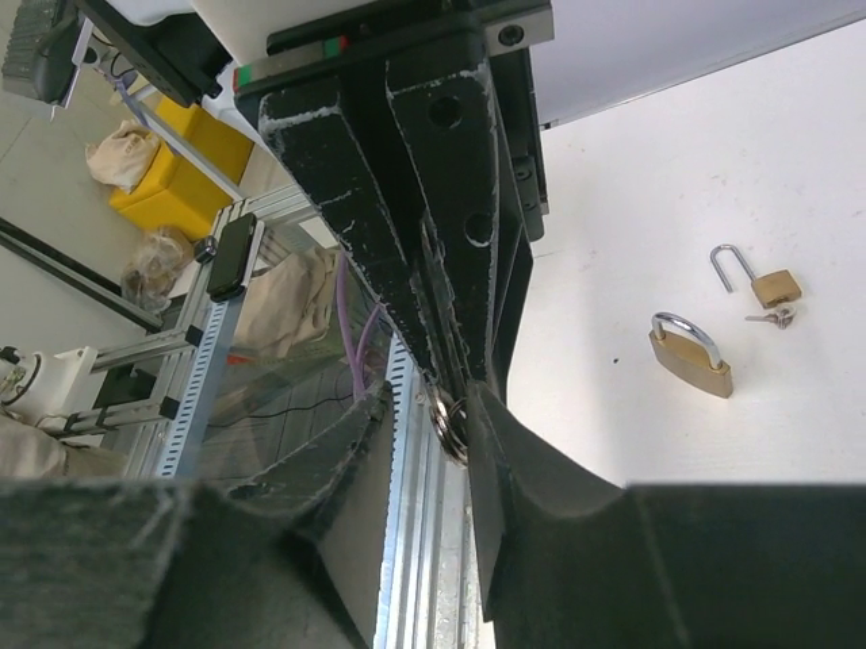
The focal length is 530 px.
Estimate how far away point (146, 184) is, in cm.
241.0
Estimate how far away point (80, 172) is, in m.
2.42
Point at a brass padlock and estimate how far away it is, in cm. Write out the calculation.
Location: (696, 361)
Edge pixels: (653, 328), (732, 381)
Size in the image = sqrt((732 - 653)^2 + (381 - 328)^2) = 95 px
True size ≈ 7.0 cm
Distance = focal length * true size / size in the image = 530 * 7.0 / 95 = 39.1 cm
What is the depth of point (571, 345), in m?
0.52
